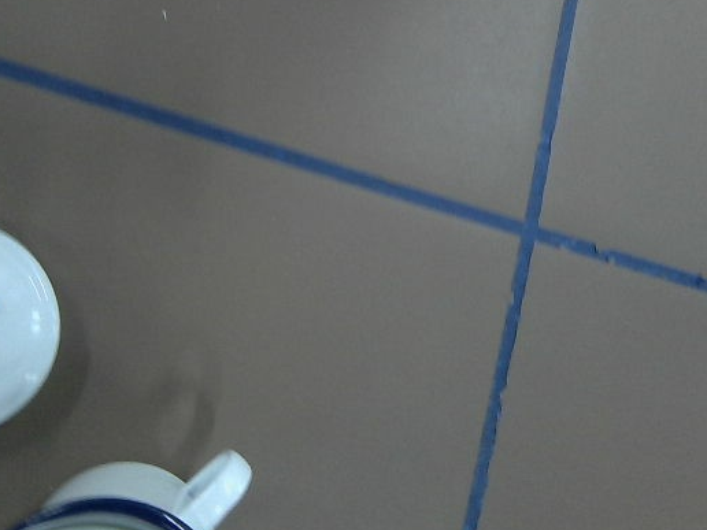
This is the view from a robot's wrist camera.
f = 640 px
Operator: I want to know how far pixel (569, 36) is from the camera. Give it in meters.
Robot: 0.425 m.
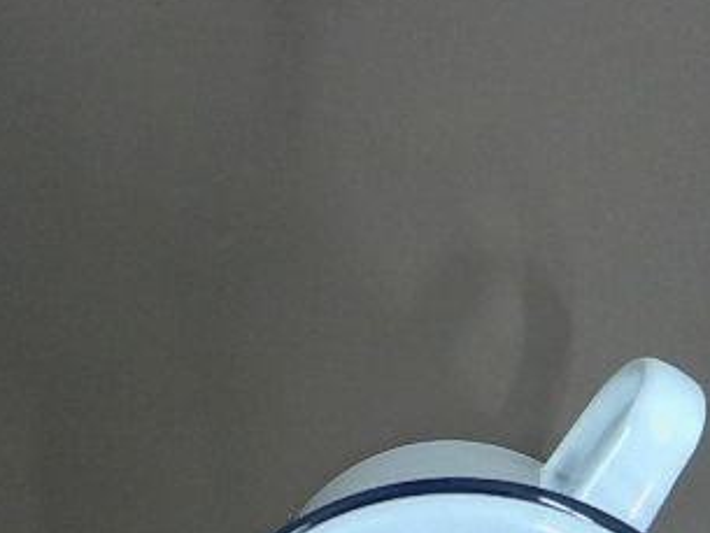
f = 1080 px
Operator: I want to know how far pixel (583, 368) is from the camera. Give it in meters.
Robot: 0.272 m.
